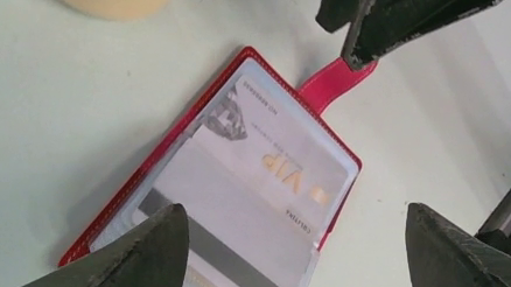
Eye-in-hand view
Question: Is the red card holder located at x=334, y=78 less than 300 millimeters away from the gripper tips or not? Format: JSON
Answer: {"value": true}

